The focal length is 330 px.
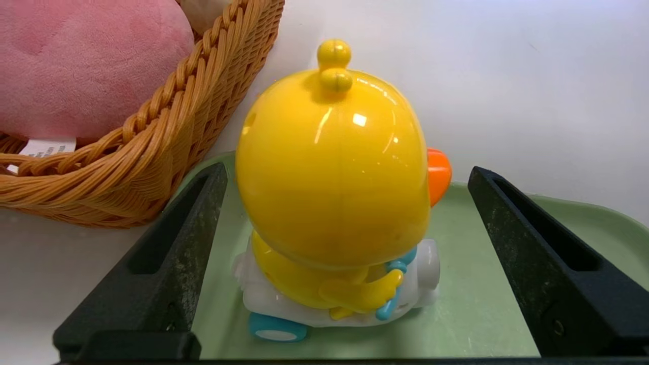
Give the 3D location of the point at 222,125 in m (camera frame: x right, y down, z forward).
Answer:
(-0.074, -0.043, 0.236)

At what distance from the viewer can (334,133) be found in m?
0.068

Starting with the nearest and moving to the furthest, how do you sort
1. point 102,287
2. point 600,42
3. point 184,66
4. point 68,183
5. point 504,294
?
1. point 102,287
2. point 68,183
3. point 184,66
4. point 504,294
5. point 600,42

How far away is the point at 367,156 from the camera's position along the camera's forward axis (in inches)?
2.71

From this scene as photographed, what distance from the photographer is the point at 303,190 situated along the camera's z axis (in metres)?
0.070

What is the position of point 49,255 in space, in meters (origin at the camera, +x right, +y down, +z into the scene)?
(-0.157, 0.040, 0.185)

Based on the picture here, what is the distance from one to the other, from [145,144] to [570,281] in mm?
126

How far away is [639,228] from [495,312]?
9.9 centimetres

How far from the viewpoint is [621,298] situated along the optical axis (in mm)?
68

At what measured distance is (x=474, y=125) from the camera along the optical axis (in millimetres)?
244

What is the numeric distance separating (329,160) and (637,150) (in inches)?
10.62

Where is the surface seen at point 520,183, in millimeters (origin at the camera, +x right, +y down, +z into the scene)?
(127, -1, 210)

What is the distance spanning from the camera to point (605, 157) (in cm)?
22.3

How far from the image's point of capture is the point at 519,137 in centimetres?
23.6

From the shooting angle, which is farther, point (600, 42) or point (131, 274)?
point (600, 42)

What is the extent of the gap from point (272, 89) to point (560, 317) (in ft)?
0.286

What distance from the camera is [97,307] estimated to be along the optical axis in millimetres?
65

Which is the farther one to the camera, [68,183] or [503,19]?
[503,19]

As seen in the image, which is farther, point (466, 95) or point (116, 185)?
point (466, 95)

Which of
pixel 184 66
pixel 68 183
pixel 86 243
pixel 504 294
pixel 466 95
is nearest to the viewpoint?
pixel 68 183

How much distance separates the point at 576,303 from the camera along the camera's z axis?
0.071m

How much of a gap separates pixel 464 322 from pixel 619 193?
0.467 ft

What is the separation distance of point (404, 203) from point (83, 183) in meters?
0.095
